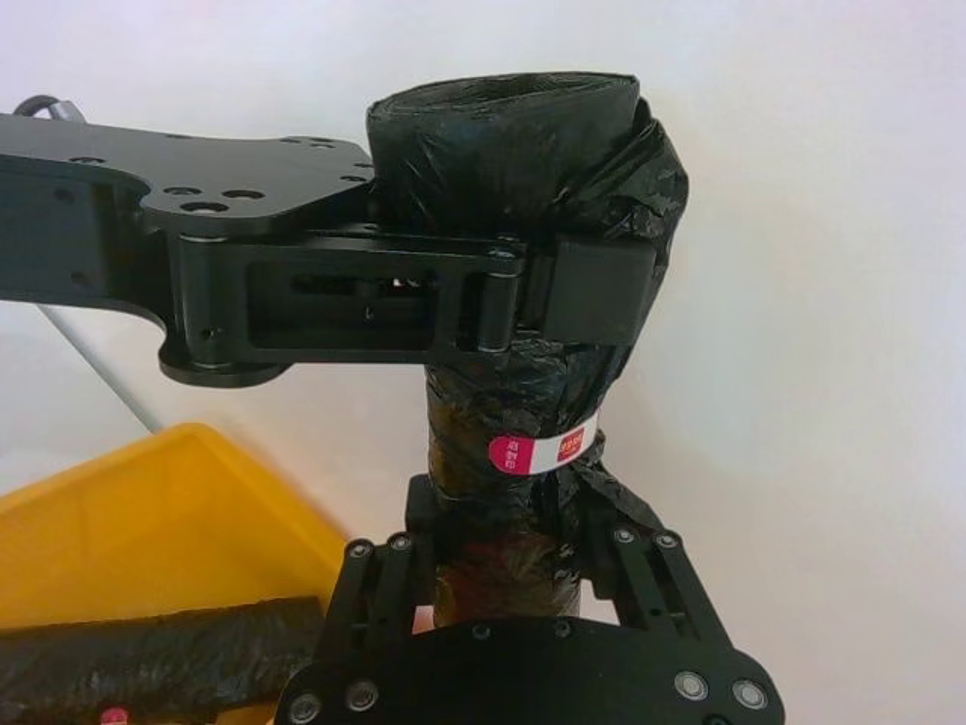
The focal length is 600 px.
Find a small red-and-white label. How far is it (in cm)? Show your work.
Pixel: (515, 453)
Opposite edges: (492, 462), (593, 436)
Size in the image = √((593 - 492)² + (462 - 436)²) = 104 px
True size ≈ 2.6 cm
Depth = focal length × true size / size in the image = 600 × 2.6 / 104 = 15.0 cm
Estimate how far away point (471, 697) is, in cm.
9.8
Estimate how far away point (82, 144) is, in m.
0.12
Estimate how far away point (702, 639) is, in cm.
11.3
